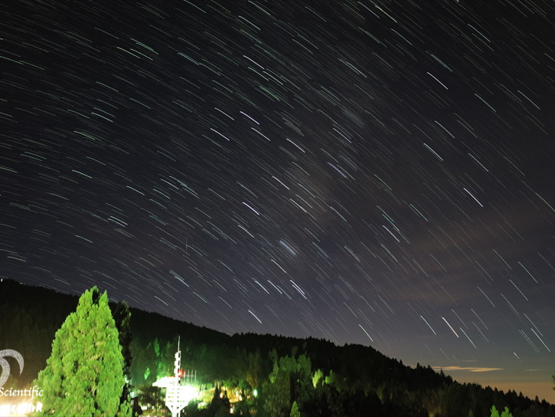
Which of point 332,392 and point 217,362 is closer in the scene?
point 332,392

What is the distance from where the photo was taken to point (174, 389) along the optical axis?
26960mm

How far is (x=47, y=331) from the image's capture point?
165 ft

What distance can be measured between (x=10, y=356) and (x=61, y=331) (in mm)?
34229

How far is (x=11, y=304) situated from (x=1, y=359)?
886 inches

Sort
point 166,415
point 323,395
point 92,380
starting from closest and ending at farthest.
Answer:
point 92,380 → point 323,395 → point 166,415

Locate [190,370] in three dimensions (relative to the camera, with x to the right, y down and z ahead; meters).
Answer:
(-12.70, 23.72, 69.46)

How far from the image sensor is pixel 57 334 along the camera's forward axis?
1811 cm

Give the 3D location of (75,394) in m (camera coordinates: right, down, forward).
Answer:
(-7.32, 6.72, 17.05)

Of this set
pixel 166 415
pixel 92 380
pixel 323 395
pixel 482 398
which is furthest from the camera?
pixel 482 398

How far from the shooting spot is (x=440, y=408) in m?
65.5

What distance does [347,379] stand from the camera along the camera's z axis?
6990cm

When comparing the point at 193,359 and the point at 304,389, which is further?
the point at 193,359

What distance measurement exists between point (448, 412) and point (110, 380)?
188 ft

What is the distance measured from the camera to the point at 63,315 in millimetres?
69376

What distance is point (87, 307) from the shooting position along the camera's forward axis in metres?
18.2

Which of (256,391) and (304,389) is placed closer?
(304,389)

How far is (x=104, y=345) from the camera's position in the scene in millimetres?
18078

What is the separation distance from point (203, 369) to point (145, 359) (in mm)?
13232

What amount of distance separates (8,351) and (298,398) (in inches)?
1134

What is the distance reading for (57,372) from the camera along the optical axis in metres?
17.4

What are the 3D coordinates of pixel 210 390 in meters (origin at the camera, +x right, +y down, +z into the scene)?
(-9.00, 24.23, 63.24)

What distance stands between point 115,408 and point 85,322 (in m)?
3.42
